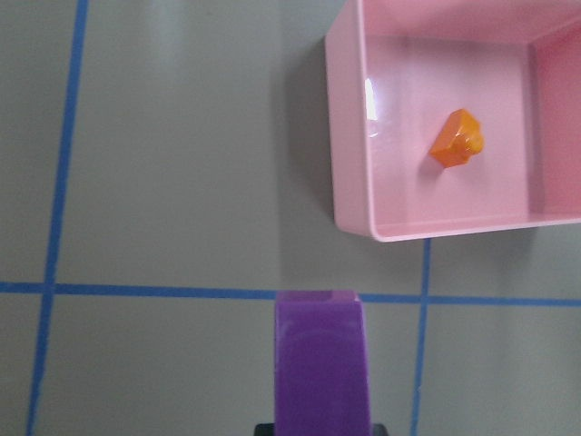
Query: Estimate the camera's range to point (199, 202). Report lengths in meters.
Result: Close to 0.429 m.
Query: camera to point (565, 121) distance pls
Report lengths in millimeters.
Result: I'd estimate 530 mm.
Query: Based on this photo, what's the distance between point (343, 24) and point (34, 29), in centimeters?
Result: Somewhere around 29.1 cm.
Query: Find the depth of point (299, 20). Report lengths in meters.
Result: I'd estimate 0.464 m.
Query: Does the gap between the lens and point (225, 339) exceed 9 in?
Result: Yes
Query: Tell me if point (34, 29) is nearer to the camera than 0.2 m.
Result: No
